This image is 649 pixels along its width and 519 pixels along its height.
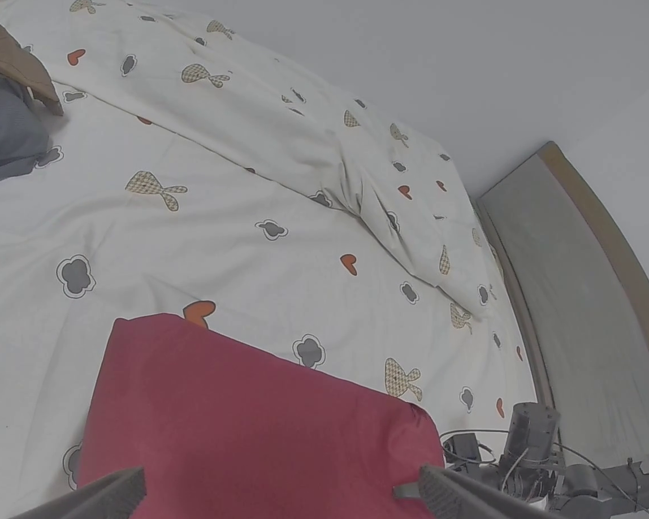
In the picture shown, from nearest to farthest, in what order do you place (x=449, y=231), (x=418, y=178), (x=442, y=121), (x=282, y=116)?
1. (x=282, y=116)
2. (x=449, y=231)
3. (x=418, y=178)
4. (x=442, y=121)

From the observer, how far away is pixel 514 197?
1.088 m

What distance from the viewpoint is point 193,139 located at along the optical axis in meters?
0.466

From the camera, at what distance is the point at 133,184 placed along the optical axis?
0.348m

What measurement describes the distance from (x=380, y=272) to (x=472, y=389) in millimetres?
290

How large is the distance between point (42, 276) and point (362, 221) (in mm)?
529

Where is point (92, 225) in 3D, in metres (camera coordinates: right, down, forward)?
(-0.262, -0.052, 0.280)

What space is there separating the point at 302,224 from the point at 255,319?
204 millimetres

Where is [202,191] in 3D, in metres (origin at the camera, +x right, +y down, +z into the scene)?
(-0.173, -0.105, 0.410)

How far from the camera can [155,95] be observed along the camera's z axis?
1.473 ft

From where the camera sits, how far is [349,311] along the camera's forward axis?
431mm

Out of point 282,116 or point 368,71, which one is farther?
point 368,71

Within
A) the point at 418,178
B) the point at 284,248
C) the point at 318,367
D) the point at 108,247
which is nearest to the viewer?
the point at 108,247

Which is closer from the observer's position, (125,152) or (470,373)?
(125,152)

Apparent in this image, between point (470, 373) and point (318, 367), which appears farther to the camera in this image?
point (470, 373)

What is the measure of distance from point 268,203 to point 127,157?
0.227 metres

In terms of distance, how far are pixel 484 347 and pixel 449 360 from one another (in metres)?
0.166

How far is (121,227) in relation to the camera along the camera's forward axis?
0.301 m

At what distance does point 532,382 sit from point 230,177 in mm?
927

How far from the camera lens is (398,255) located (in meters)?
0.578

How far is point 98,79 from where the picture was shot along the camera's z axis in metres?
0.425

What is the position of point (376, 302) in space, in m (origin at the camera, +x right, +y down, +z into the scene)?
(0.086, 0.069, 0.481)

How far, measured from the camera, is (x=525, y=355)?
0.778m
